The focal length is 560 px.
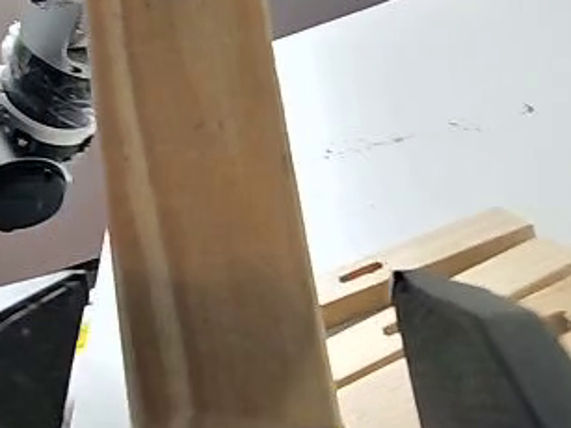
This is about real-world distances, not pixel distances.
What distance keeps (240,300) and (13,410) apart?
4.3cm

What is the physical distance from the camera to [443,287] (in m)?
0.084

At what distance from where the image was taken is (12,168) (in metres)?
0.405

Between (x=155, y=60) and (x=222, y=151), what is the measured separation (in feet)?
0.078

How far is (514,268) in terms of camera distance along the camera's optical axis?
33.1 cm

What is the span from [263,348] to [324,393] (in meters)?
0.013

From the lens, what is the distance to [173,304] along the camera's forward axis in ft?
0.335

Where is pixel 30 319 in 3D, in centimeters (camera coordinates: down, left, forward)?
(1.5, 3.6, 7.7)

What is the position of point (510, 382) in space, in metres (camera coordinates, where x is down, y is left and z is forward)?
(0.019, -0.025, 0.062)

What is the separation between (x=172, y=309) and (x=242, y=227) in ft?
0.065

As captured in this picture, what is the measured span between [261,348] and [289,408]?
1.1cm

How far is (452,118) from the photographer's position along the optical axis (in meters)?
0.537

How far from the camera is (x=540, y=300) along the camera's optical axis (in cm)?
29.9

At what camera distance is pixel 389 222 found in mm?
433

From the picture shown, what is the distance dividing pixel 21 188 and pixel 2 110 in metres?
0.056

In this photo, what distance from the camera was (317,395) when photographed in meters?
0.098

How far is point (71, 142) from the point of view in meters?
0.419

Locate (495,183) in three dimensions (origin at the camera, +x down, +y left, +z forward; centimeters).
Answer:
(-2.2, -15.8, 43.6)
